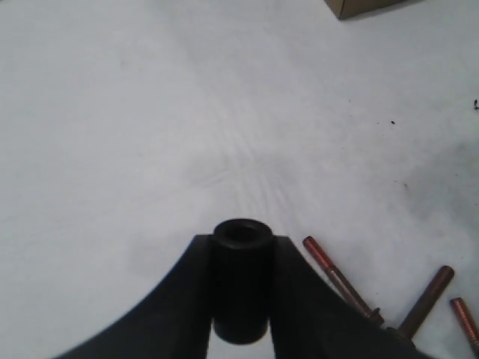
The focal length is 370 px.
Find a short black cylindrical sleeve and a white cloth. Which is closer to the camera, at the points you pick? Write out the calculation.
Short black cylindrical sleeve: pixel (241, 295), depth ≈ 10.7 cm
White cloth: pixel (150, 111), depth ≈ 34.4 cm
Comparison: 10.7 < 34.4
Answer: short black cylindrical sleeve
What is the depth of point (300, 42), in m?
0.38
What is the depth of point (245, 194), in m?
0.30
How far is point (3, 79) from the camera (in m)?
0.36
